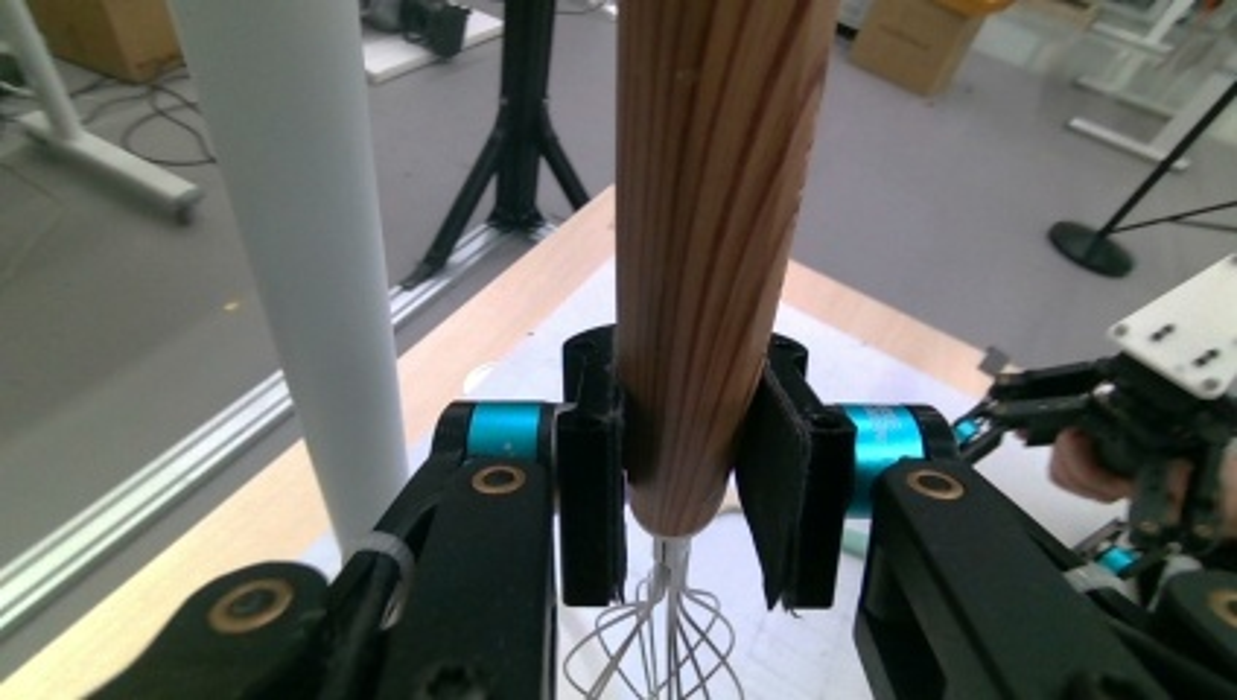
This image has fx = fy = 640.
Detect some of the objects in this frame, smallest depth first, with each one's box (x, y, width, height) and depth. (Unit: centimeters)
- white paper sheet: [470, 265, 650, 435], 39.2 cm
- black tripod stand: [400, 0, 189, 289], 143.3 cm
- black tripod stand: [1047, 79, 190, 198], 209.2 cm
- black round base stand: [1047, 222, 88, 55], 210.7 cm
- cardboard box: [849, 0, 137, 96], 271.0 cm

